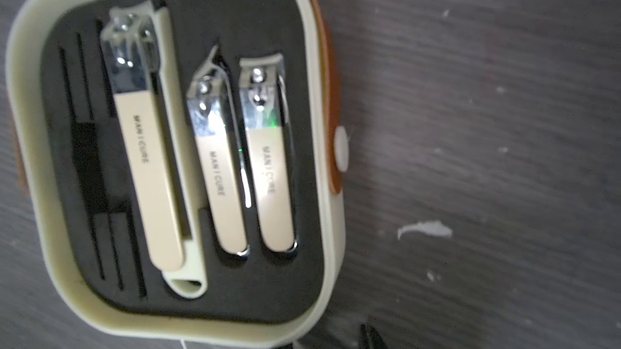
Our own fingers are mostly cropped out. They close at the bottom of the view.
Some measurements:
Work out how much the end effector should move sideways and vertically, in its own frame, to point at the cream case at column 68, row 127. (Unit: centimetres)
left 8.4 centimetres; up 6.2 centimetres
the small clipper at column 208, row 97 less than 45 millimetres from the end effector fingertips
no
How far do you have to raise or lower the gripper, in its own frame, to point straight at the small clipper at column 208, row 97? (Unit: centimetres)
up 7.2 centimetres
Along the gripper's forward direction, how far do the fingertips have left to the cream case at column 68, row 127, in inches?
0.9 inches
